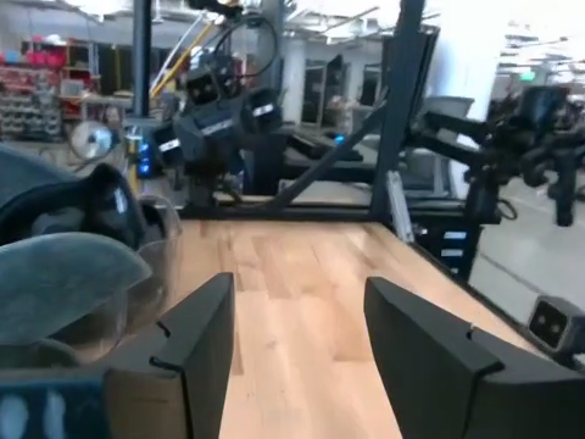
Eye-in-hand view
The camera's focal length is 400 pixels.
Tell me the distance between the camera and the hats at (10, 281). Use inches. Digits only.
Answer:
7.5
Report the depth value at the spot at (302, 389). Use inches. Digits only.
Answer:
13.2
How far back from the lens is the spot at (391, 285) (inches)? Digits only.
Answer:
3.9
